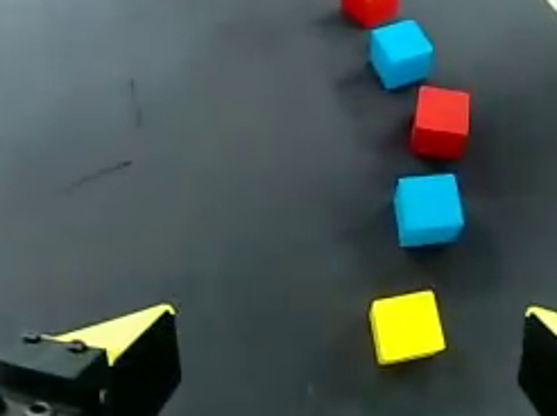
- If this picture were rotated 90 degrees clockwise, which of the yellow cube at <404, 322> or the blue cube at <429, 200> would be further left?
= the yellow cube
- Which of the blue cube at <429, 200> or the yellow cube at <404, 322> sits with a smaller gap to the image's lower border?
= the yellow cube
